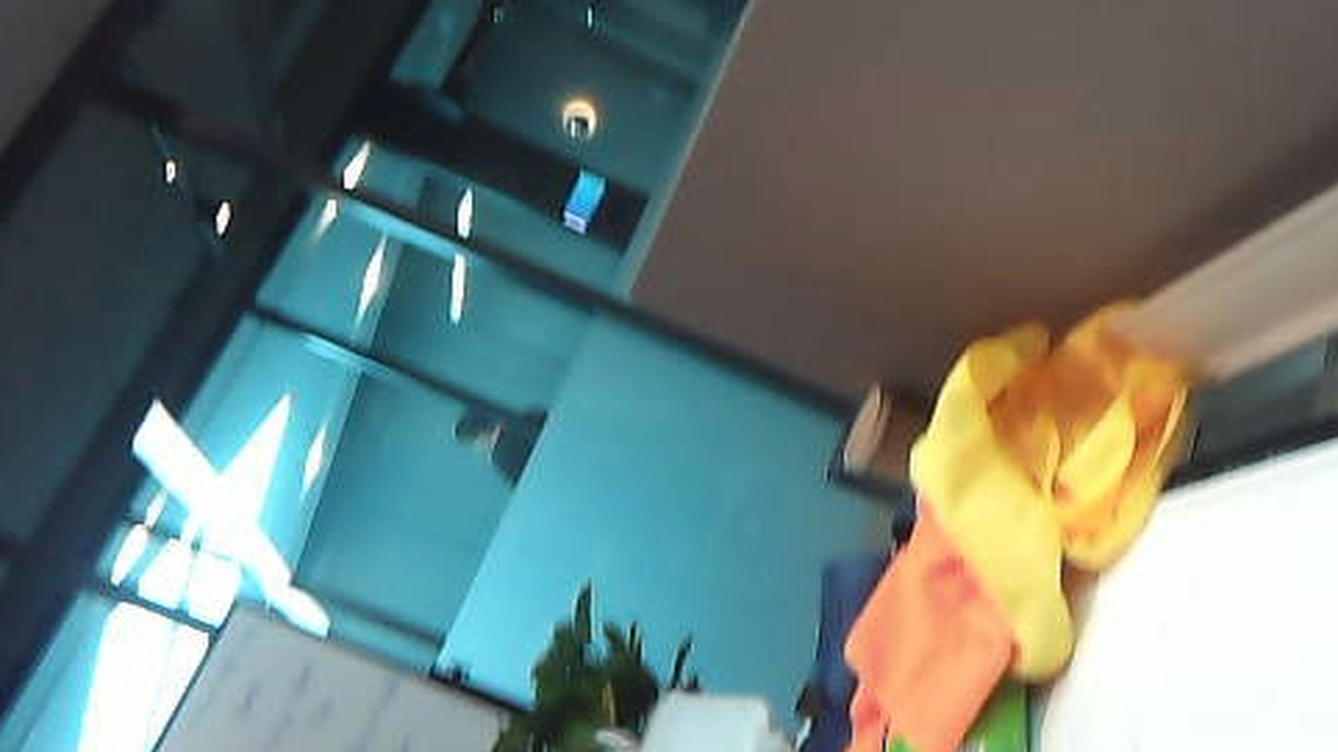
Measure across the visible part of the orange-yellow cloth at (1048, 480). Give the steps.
Actual span ~ 14.1 cm
Endpoints: (933, 414), (1137, 532)
Apparent span = sqrt((1137 - 933)**2 + (532 - 414)**2) = 236 px
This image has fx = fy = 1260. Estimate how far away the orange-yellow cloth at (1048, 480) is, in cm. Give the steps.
Distance from the camera = focal length * actual span / apparent span = 1260 * 14.1 / 236 = 75.3 cm
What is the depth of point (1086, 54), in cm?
61.4
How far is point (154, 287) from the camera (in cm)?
382.4
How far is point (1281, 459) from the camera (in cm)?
65.1
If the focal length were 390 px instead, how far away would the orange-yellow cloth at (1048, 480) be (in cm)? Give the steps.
Distance from the camera = focal length * actual span / apparent span = 390 * 14.1 / 236 = 23.3 cm
